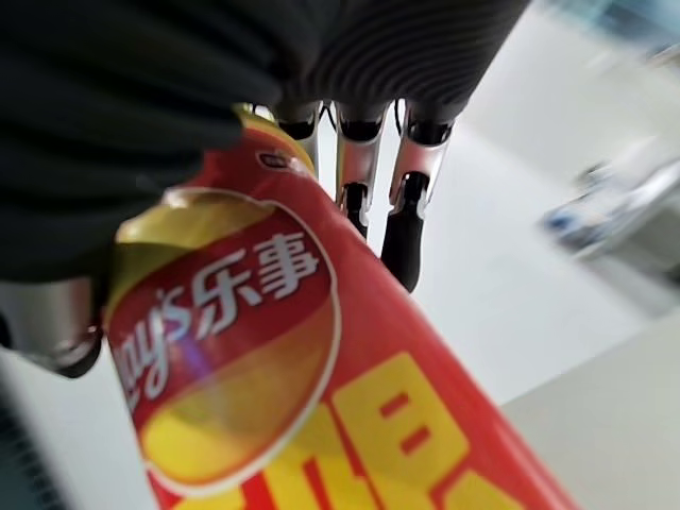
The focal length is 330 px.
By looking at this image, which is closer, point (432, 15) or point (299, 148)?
point (432, 15)

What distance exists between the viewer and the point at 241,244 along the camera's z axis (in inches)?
2.85

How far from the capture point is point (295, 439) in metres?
0.062

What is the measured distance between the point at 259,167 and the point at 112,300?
53 mm

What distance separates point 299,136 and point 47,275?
0.293ft

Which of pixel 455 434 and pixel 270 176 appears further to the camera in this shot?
pixel 270 176

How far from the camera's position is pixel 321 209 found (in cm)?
8.1

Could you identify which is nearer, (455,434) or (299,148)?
(455,434)

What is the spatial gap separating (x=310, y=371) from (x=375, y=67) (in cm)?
6.7

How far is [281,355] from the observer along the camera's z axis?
0.209 feet

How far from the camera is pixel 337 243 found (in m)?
0.074

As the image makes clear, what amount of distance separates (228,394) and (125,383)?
30mm

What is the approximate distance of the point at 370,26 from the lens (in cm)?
6.5

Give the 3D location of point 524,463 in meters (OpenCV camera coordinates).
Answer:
(0.036, 0.035, 0.061)

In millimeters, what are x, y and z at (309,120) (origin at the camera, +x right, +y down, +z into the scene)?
(-5, -53, 119)

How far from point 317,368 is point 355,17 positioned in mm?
67

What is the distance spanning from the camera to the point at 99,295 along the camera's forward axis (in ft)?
0.296

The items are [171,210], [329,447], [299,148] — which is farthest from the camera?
[299,148]

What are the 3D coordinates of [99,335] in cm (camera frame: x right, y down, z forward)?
(-6.4, 1.8, 9.6)

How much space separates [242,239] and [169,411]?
0.130 ft

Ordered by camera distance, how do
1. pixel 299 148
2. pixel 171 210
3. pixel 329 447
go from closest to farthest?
pixel 329 447 < pixel 171 210 < pixel 299 148

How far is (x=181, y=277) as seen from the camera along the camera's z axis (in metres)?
0.071

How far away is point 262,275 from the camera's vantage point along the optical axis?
0.069 meters
